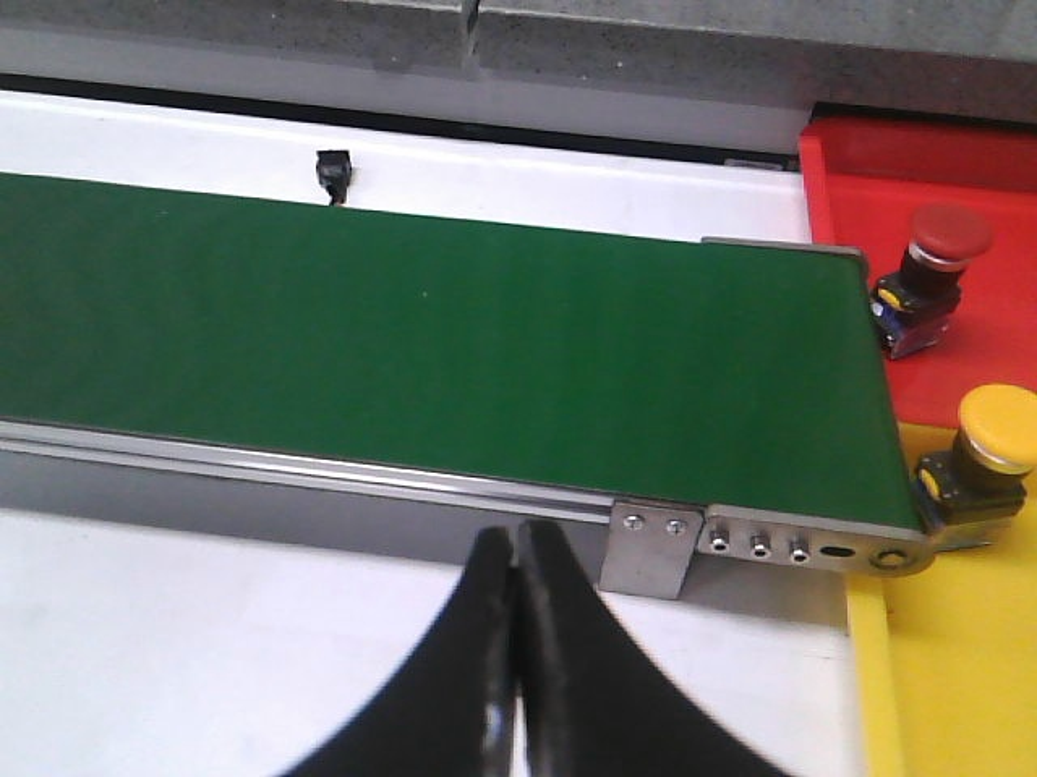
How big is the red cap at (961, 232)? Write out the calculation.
Actual size: about 3.6 cm
Endpoints: (913, 232), (992, 232)
Size in the image = 992 - 913 = 79 px
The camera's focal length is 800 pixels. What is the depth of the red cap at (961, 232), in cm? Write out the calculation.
Depth = focal length * actual size / size in the image = 800 * 3.6 / 79 = 36.5 cm
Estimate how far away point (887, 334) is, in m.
0.41
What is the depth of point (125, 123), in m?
0.56
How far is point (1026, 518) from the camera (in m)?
0.36
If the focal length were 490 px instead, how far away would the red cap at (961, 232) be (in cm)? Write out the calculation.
Depth = focal length * actual size / size in the image = 490 * 3.6 / 79 = 22.3 cm
